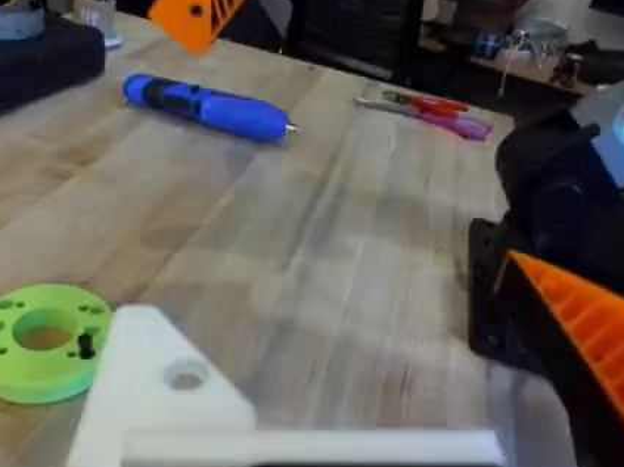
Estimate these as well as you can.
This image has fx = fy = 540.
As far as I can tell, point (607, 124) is 37.6 centimeters from the camera.
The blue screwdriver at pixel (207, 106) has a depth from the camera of 62.5 centimeters.
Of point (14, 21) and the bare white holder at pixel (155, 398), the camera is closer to the bare white holder at pixel (155, 398).
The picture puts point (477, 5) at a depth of 190.1 centimeters.
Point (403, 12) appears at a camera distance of 170.8 centimeters.
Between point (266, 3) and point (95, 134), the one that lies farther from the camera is point (266, 3).
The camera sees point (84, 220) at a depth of 45.1 centimeters.
